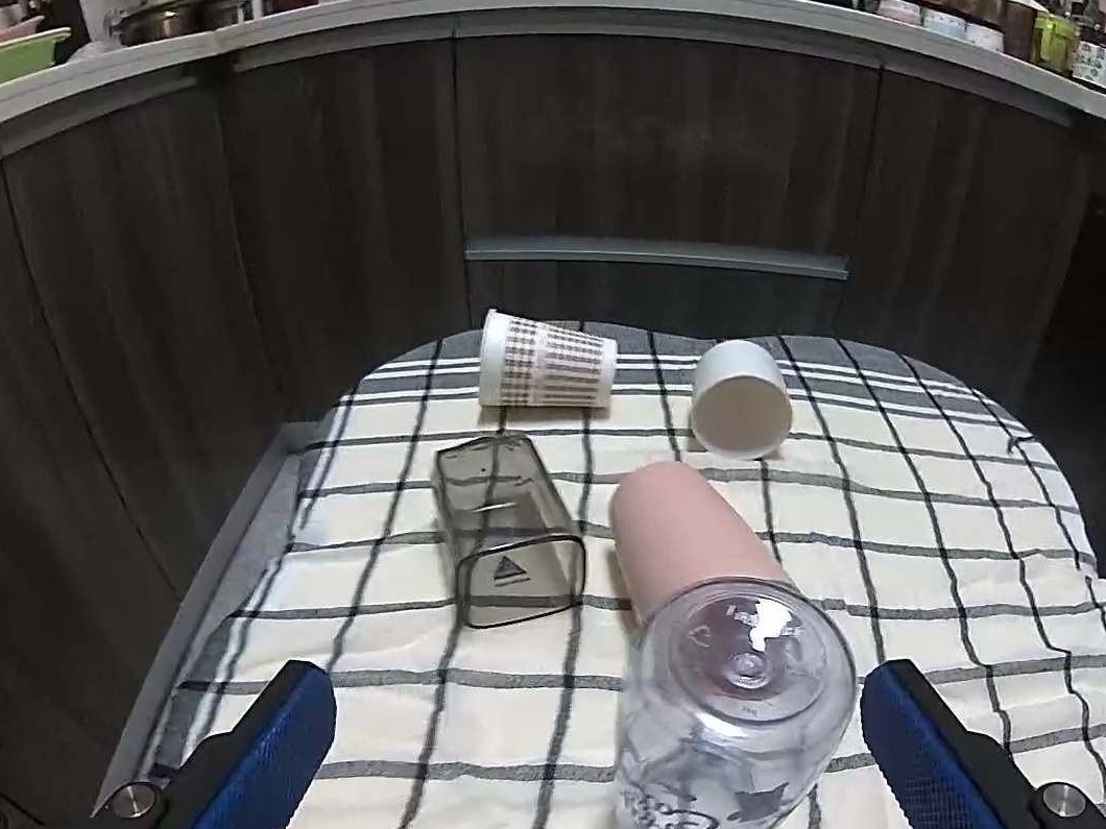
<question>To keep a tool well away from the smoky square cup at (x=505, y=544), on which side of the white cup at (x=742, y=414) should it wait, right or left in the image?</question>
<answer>Right</answer>
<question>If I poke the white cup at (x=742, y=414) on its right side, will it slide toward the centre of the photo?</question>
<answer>Yes</answer>
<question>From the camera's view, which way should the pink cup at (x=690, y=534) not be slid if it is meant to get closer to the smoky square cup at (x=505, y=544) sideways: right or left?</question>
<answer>Right</answer>
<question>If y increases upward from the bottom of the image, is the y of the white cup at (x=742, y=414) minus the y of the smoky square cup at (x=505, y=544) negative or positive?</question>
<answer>Positive</answer>
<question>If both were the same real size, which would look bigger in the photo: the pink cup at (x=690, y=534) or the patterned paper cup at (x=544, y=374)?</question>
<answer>The pink cup</answer>
